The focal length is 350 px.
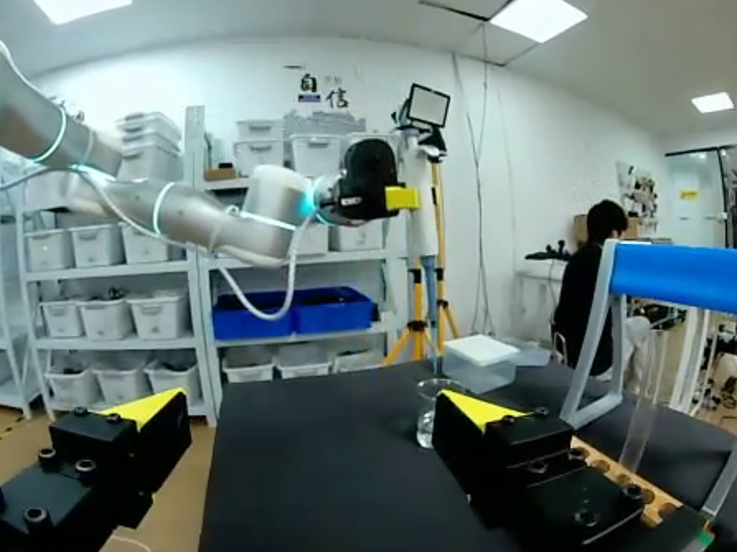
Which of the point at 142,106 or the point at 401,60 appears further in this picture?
the point at 401,60

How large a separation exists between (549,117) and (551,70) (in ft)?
1.655

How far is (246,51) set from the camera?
80.81 inches

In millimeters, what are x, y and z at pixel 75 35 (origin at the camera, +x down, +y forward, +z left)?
(-1713, 1299, 1935)

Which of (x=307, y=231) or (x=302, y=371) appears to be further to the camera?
(x=302, y=371)

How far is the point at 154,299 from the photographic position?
5.137ft

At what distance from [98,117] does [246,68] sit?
1177 millimetres

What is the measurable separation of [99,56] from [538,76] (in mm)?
4007

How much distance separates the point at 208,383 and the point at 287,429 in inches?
58.29

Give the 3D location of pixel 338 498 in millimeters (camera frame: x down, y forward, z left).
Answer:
(248, 331, 24)

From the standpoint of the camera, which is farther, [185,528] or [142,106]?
[142,106]

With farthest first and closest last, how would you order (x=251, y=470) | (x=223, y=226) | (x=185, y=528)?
(x=185, y=528)
(x=223, y=226)
(x=251, y=470)

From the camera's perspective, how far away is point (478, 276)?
8.929ft

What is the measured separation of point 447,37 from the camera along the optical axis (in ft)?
7.504

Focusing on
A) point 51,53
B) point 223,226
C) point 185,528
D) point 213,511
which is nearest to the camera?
point 213,511

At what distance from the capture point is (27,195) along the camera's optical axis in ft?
4.183

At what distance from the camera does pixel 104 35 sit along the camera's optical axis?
4.791 feet

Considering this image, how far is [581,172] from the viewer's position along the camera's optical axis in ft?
10.162

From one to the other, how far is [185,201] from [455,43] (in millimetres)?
2812

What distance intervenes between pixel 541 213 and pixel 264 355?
2646 mm

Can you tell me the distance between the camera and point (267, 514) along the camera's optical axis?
0.962 feet

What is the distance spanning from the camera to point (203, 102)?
6.581ft

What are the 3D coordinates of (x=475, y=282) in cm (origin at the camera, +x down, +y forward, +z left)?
(5.3, 272.0, -86.8)
